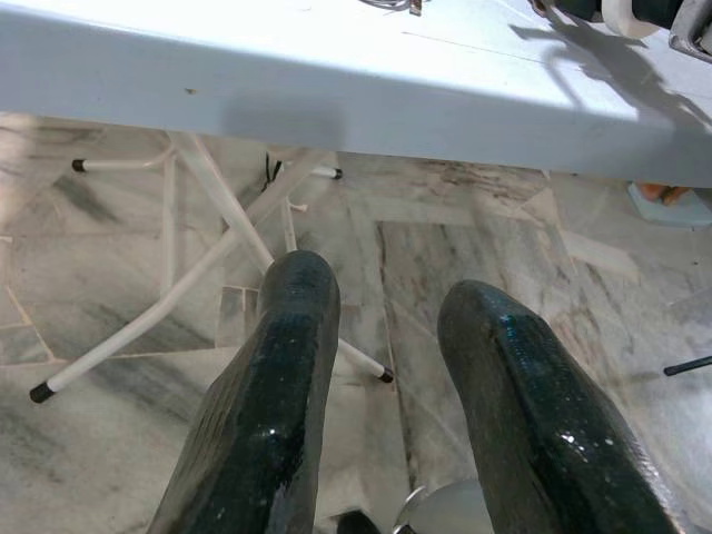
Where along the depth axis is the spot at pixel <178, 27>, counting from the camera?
15.2 cm
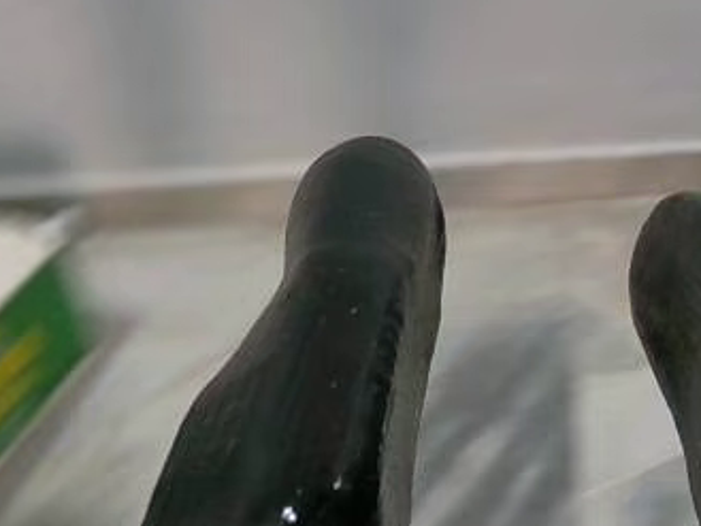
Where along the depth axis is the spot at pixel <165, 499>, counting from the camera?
6.6 cm
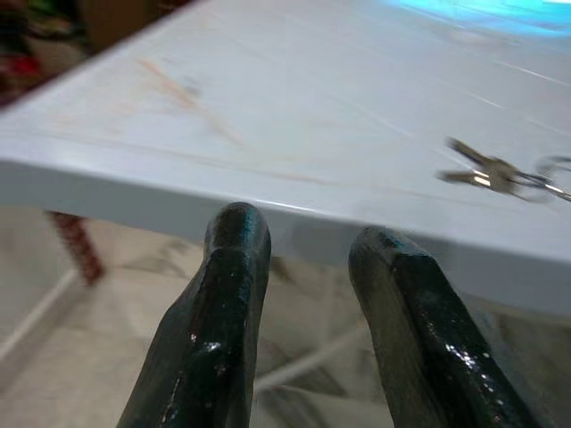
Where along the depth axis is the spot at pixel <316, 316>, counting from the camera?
97.7 cm
